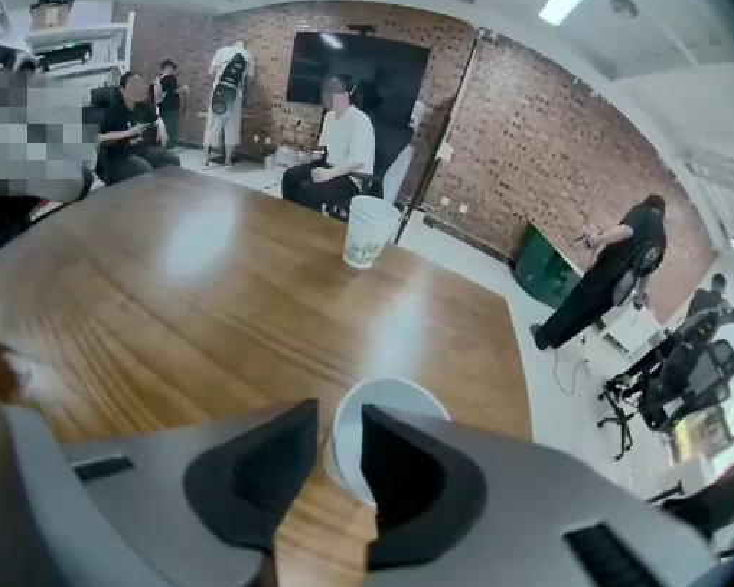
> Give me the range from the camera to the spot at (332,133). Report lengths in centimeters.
130
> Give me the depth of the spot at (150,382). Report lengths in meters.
0.13
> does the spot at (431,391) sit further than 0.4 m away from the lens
Nope
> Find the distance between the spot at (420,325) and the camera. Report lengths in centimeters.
29
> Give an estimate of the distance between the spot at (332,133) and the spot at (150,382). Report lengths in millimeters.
1684
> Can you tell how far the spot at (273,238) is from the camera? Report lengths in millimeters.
331
